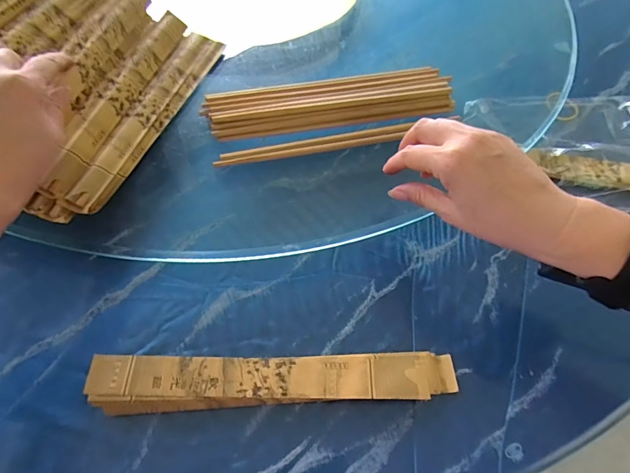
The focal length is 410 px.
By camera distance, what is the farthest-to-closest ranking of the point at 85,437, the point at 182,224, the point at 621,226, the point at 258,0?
the point at 258,0 > the point at 182,224 > the point at 85,437 > the point at 621,226

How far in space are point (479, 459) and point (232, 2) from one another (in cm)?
109.6

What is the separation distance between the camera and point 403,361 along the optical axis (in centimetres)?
33.1

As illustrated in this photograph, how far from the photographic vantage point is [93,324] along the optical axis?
0.352 meters

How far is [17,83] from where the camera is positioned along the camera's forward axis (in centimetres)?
28.6

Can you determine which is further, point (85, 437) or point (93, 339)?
point (93, 339)

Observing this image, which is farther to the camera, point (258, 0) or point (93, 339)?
point (258, 0)

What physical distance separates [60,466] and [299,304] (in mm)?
216

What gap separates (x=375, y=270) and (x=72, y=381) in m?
0.275

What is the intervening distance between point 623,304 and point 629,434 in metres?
0.466

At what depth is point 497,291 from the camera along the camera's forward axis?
0.383m

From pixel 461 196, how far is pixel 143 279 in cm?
28.5

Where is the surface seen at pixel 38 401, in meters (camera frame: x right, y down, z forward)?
(-0.217, 0.130, 0.319)

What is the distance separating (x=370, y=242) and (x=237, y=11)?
880mm

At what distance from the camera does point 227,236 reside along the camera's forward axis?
1.326 feet

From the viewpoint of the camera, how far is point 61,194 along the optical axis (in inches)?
13.87

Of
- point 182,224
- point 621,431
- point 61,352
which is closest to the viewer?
point 61,352

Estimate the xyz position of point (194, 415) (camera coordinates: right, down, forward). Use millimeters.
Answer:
(-95, 141, 320)

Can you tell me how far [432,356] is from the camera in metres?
0.341

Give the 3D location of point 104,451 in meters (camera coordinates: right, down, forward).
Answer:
(-0.157, 0.161, 0.303)

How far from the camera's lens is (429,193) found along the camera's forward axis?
32.6 cm

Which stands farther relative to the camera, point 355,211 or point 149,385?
point 355,211

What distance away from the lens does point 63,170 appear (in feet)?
1.169
